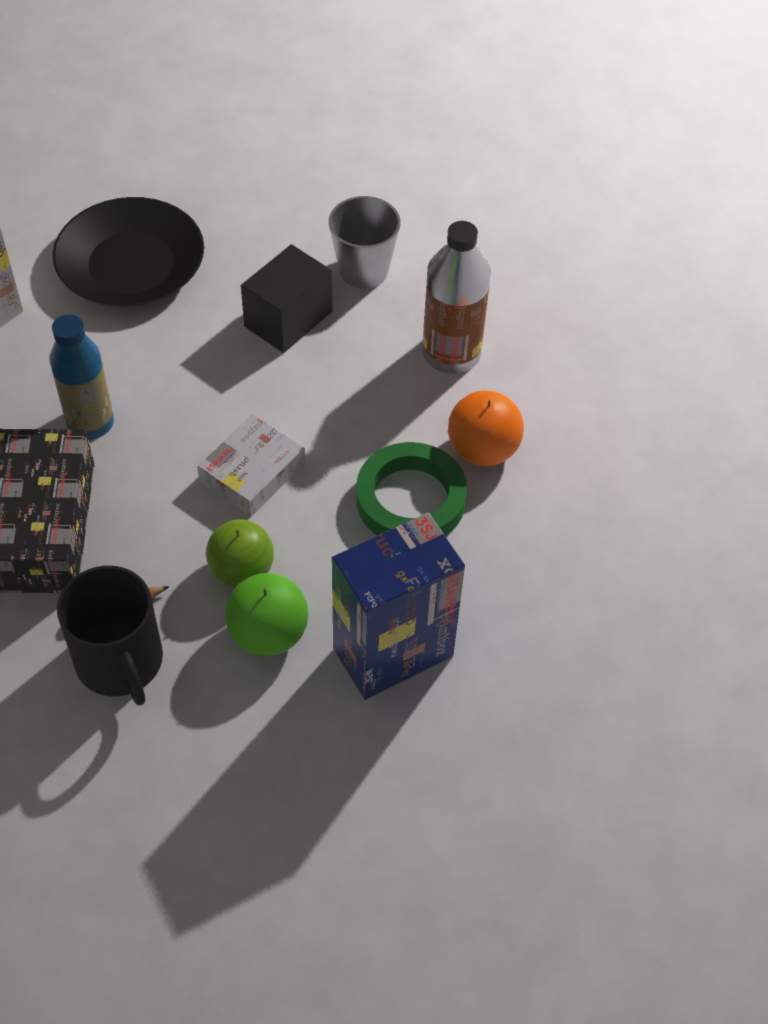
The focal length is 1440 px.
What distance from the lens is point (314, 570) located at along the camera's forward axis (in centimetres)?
141.5

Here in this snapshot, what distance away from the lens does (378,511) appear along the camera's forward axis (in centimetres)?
142.7

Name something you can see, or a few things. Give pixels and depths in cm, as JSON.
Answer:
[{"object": "box", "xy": [251, 464], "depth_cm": 145.1}, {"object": "mug", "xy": [107, 619], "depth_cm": 137.1}]

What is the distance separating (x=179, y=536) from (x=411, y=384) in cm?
30.6

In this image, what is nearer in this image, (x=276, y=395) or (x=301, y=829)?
(x=301, y=829)

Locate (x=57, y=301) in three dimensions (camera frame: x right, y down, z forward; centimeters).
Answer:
(-36.3, -23.4, 160.5)

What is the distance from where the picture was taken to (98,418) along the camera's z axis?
1477 millimetres

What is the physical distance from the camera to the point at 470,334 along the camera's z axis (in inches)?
59.50

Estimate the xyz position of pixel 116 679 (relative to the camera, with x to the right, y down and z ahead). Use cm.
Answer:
(-24.2, 15.2, 130.7)

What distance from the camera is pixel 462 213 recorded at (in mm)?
1695

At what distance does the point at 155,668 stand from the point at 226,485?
0.205 m

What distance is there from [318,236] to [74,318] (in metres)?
0.378

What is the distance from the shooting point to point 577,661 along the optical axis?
4.479ft

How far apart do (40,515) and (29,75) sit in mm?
719

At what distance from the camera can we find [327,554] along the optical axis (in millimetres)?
1426

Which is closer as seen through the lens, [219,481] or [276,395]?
[219,481]

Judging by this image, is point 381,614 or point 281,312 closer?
point 381,614

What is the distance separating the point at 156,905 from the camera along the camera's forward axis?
4.020 feet
